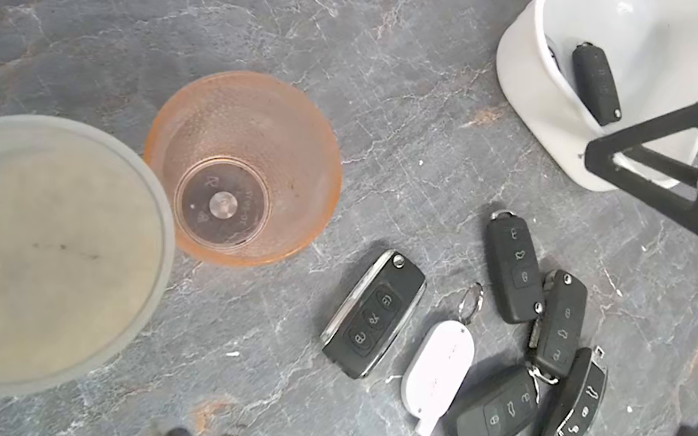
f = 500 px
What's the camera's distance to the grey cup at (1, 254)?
The camera is 5.5 in from the grey cup at (1, 254).

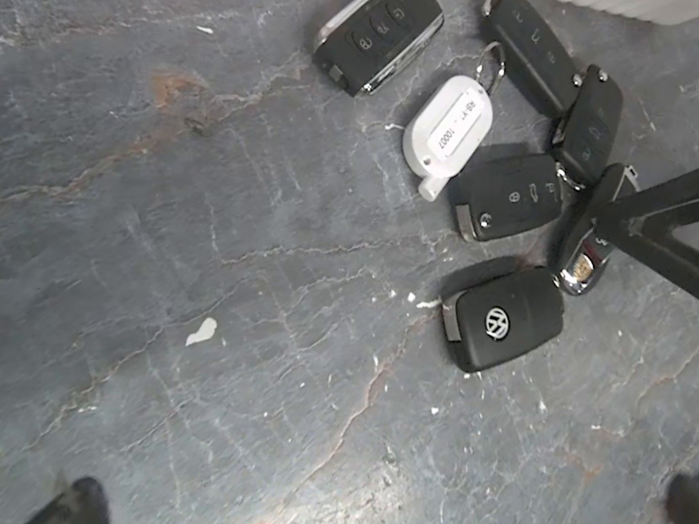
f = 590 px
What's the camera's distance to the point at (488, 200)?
The camera is 10.3 in from the point at (488, 200).

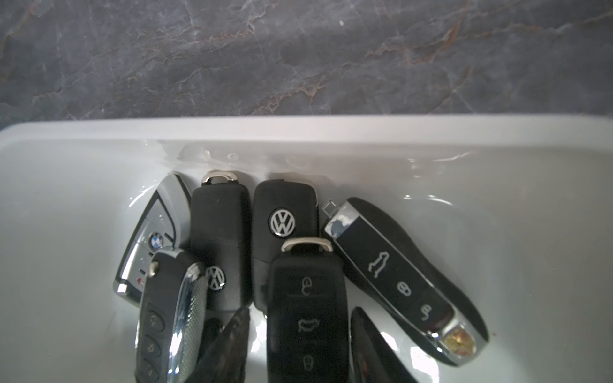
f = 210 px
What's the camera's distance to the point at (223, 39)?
The camera is 5.1 in from the point at (223, 39).

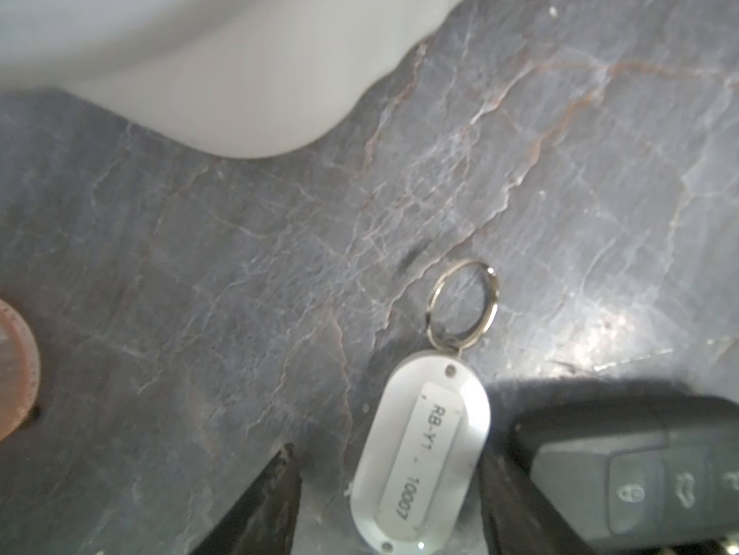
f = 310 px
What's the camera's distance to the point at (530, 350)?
The camera is 3.6 in from the point at (530, 350).

